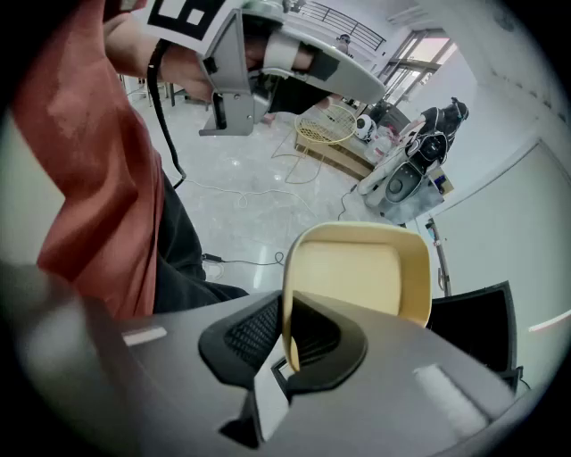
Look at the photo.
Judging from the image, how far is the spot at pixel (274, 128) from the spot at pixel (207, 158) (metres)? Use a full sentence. The direct distance between the spot at pixel (274, 128) and the spot at pixel (207, 158) works out to 1.089 metres.
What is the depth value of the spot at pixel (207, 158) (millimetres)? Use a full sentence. Looking through the camera, the spot at pixel (207, 158) is about 1085 millimetres away.
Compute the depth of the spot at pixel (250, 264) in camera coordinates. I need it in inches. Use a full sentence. Relative to the camera, the spot at pixel (250, 264) sits at a depth of 33.8 inches.
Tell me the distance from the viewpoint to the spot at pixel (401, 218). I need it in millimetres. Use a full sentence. The range from the camera to the spot at pixel (401, 218) is 1592 millimetres.
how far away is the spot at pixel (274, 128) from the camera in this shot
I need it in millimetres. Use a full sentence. The estimated depth of the spot at pixel (274, 128) from the camera is 1651 millimetres.
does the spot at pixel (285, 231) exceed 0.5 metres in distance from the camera Yes
